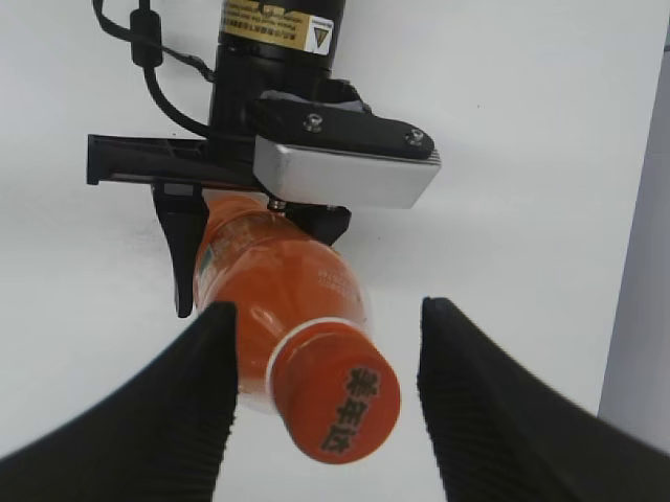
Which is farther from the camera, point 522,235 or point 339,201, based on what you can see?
point 522,235

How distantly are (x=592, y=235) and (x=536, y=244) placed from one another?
0.179 feet

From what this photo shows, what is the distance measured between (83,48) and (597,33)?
373mm

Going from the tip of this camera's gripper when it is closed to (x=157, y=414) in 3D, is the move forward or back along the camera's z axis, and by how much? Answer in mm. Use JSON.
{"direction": "back", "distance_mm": 46}

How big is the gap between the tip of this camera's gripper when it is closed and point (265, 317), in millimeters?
32

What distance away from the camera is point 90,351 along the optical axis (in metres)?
0.33

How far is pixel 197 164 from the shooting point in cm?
22.8

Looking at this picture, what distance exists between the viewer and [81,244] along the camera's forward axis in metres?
0.32

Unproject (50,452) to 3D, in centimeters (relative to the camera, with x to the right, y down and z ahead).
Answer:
(-3.6, 2.7, 6.5)

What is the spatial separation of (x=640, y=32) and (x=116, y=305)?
0.45 m

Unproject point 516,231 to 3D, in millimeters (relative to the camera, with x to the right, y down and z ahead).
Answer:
(142, -2, 411)

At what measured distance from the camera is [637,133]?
0.43 meters

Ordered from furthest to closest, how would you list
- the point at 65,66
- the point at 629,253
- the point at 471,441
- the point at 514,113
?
1. the point at 629,253
2. the point at 514,113
3. the point at 65,66
4. the point at 471,441

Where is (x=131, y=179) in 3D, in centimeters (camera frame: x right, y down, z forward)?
(-9.0, -2.4, 22.5)

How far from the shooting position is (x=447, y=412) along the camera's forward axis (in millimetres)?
102

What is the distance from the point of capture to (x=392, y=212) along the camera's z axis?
378 millimetres

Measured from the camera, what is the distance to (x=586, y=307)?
0.44 meters

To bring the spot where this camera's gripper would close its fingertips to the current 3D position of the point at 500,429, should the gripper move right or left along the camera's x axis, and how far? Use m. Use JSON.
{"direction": "right", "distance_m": 0.024}

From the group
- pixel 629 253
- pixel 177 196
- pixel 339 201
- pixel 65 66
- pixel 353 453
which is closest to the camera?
pixel 353 453

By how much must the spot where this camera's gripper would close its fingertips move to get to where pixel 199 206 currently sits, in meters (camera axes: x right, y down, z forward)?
(-0.061, -0.038, 0.108)

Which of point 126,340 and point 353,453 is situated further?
point 126,340

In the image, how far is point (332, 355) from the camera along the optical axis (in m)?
0.12

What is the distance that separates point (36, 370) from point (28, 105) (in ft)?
0.53

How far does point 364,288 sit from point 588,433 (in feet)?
1.01

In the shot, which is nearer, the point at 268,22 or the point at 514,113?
the point at 268,22

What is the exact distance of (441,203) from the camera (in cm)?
38.8

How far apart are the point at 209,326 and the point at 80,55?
269 millimetres
